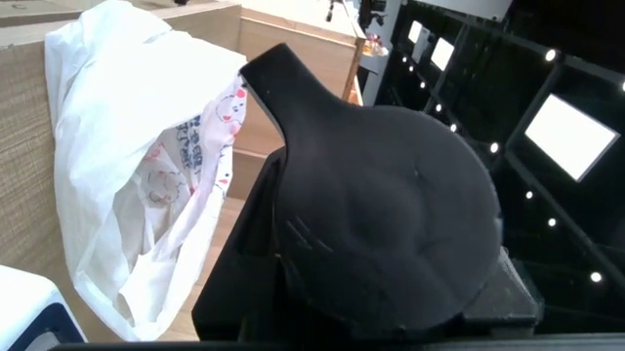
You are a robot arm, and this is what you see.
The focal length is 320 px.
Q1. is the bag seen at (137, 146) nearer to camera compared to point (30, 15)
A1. yes

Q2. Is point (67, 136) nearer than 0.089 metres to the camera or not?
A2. no

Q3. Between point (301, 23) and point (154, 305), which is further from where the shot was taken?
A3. point (301, 23)

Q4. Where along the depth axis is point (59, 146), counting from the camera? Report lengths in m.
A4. about 0.219 metres

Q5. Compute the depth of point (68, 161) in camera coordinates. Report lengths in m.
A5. about 0.213 metres

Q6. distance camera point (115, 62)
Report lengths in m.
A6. about 0.227 metres

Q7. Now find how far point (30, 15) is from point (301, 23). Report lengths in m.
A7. about 0.460 metres

